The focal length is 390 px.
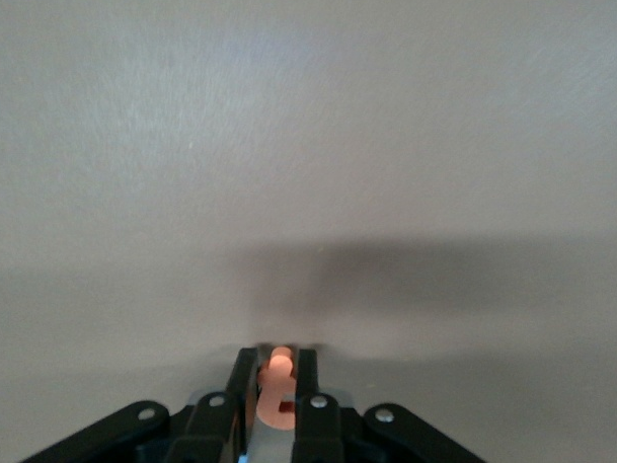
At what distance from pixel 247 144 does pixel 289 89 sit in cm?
2.8

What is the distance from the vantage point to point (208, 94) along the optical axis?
0.520ft

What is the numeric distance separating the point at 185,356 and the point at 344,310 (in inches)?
2.86

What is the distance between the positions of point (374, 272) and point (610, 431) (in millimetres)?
127

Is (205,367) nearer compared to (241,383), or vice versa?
(241,383)

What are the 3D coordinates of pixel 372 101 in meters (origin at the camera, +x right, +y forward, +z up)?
(0.026, 0.158, 0.052)

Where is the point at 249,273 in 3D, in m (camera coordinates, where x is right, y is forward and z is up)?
(-0.025, 0.167, -0.018)

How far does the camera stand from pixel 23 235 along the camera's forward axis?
0.17m

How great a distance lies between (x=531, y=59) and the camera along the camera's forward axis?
0.510ft

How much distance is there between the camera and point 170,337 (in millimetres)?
170

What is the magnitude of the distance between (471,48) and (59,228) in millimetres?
186

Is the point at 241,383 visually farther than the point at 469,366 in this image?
No

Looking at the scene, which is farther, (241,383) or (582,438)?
(582,438)

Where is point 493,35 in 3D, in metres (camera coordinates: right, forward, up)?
(0.074, 0.155, 0.078)

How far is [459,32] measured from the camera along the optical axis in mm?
155

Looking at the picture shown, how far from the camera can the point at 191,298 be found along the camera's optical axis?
168 millimetres

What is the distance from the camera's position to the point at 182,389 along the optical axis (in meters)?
0.17

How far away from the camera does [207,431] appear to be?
104mm

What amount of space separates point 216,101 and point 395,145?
0.246 ft

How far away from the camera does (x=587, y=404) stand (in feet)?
0.56

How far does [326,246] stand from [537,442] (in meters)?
0.13
